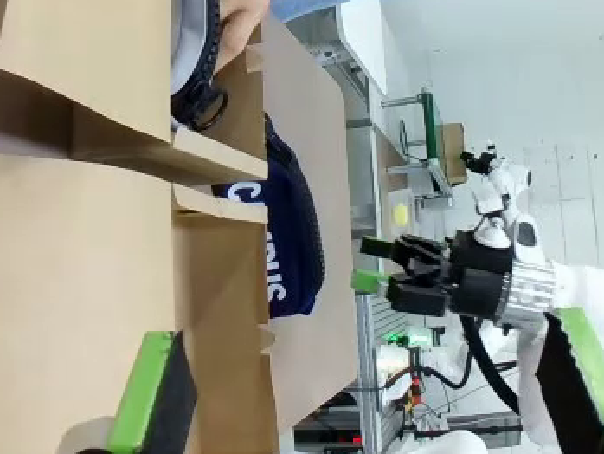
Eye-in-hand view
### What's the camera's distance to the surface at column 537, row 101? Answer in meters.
Looks like 3.430 m.

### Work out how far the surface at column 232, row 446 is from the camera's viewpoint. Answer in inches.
It's roughly 22.6 in from the lens.

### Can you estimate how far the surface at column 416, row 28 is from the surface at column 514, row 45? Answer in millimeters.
Estimated: 639 mm.

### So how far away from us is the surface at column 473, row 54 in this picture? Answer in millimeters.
The depth is 3559 mm.

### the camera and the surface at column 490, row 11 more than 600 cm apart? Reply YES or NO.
NO

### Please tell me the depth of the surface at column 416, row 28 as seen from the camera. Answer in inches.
The camera is 132.0 in from the surface at column 416, row 28.

